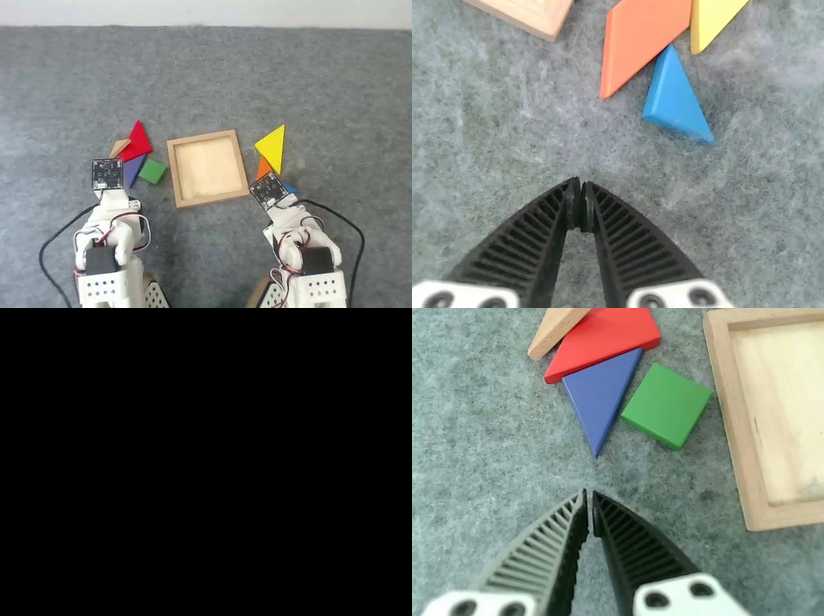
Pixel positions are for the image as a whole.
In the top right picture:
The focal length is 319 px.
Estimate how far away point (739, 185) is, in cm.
15.0
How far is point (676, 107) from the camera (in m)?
0.13
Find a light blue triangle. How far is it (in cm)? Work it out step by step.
Position in the image: (676, 98)
Opposite edges: (642, 115), (693, 93)
Span in pixels = sqrt((693 - 642)^2 + (115 - 93)^2) = 56 px
True span: about 2.4 cm
Depth = focal length * true span / span in pixels = 319 * 2.4 / 56 = 13.7 cm
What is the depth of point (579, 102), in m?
0.13
